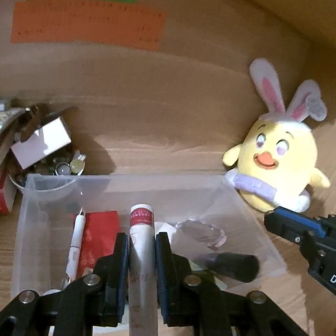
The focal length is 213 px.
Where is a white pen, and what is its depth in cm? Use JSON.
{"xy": [76, 242], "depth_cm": 21.1}
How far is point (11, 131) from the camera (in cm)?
22.4
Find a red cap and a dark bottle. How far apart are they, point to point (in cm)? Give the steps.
Red cap: at (142, 217), depth ≈ 12.9 cm
Dark bottle: at (233, 266), depth ≈ 16.7 cm
Difference in the image plane ≈ 9.6 cm
Depth difference = 16.7 − 12.9 = 3.8 cm
Total distance = √(difference in the image plane² + depth difference²) = √(9.6² + 3.8²) = 10.3 cm
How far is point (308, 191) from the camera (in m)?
0.34
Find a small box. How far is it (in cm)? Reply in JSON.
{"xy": [42, 143], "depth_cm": 23.0}
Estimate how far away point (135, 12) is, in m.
0.21
